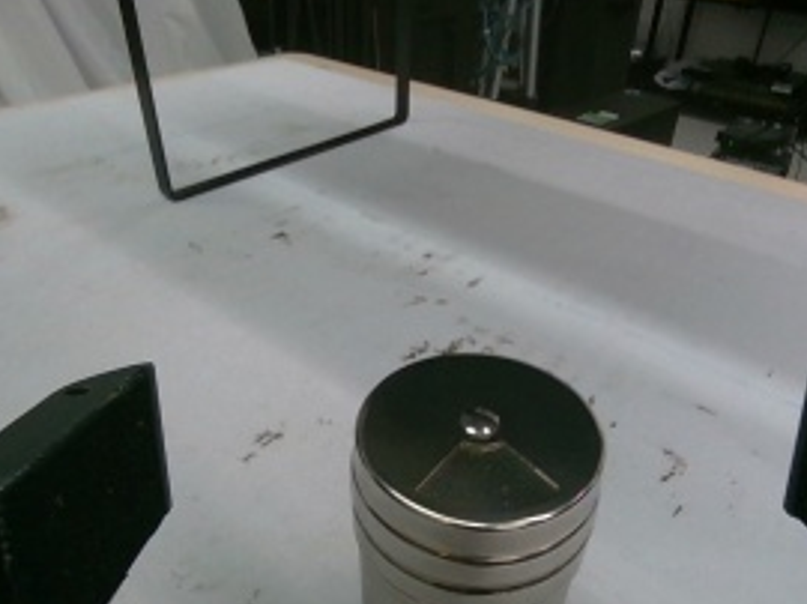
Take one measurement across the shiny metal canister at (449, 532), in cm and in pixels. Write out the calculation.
Physical size ≈ 3.7 cm
Opposite edges: (357, 532), (590, 532)
Size in pixels = 590 - 357 = 233 px
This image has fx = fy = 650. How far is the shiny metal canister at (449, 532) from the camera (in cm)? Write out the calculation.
Depth = focal length * physical size / size in pixels = 650 * 3.7 / 233 = 10.3 cm
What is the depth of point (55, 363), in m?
0.24
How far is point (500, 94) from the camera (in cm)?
238.7
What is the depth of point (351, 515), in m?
0.19
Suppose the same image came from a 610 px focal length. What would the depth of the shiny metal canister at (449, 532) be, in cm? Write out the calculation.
Depth = focal length * physical size / size in pixels = 610 * 3.7 / 233 = 9.7 cm
